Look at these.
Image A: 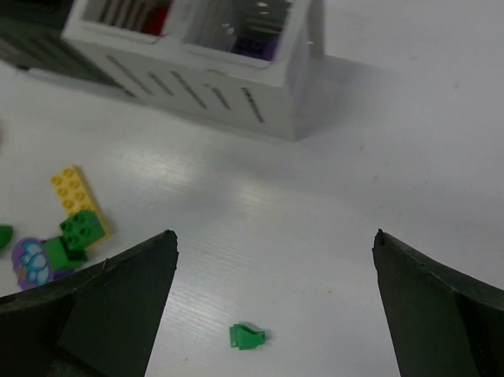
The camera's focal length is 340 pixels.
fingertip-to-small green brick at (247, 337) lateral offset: Left: 3.2 centimeters
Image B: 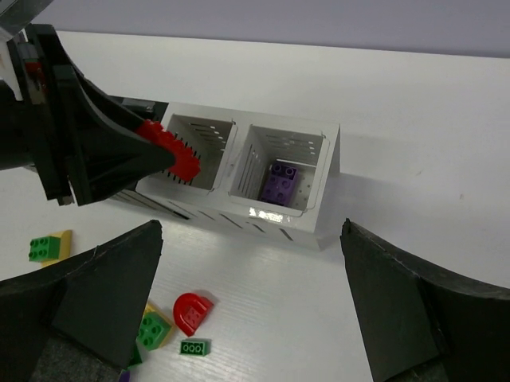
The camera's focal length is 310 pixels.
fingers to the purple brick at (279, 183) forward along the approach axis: 16.6 centimeters
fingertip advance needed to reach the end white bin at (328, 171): 11.2 centimeters
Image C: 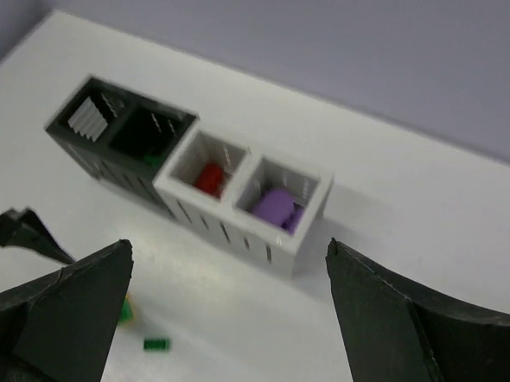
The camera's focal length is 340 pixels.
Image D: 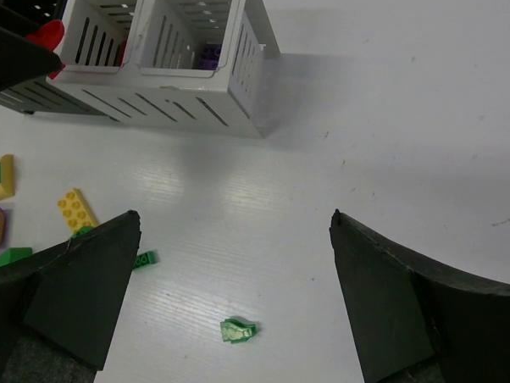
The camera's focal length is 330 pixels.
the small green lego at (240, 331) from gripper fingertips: 22.8 centimeters
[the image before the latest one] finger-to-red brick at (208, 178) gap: 34.6 centimeters
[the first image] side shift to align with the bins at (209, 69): Left: 5.3 centimeters
